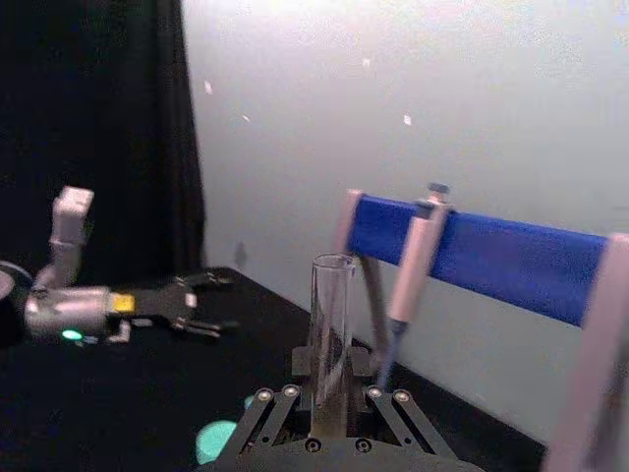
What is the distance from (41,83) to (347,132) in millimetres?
706

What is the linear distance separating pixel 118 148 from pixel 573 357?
3.259 ft

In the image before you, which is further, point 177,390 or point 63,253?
point 177,390

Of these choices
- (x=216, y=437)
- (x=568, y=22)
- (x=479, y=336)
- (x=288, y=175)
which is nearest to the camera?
(x=216, y=437)

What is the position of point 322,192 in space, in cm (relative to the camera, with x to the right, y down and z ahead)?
(1.8, -7.7, 67.8)

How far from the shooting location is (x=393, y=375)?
55.9cm

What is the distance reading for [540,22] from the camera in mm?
381

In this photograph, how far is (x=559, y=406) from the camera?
0.419 meters

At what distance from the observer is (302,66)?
0.669 metres

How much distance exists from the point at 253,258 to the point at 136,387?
428 mm

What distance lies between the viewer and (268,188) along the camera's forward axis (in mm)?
812

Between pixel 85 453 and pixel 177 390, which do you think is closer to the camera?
pixel 85 453

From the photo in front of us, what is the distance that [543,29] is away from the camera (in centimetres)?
38.0

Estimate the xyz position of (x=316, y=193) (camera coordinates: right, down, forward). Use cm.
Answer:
(0.8, -7.7, 69.1)

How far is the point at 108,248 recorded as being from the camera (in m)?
0.984

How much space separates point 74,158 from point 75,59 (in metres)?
0.221

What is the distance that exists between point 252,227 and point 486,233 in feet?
2.027

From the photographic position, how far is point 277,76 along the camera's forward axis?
0.728 meters

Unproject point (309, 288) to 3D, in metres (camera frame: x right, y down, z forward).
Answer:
(-0.006, 0.101, 0.748)

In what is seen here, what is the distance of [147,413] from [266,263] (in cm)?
43.1

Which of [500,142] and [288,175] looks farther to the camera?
[288,175]

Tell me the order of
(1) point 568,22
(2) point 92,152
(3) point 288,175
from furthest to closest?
(2) point 92,152, (3) point 288,175, (1) point 568,22

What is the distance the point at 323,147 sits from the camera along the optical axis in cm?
65.8
